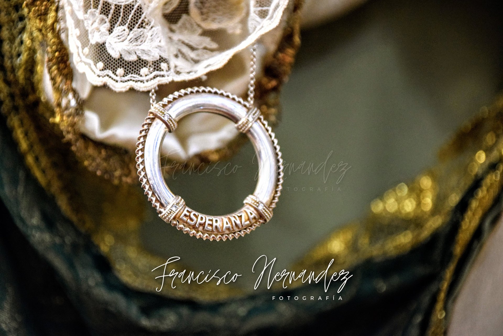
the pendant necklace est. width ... 40mm
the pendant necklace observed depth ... 153mm
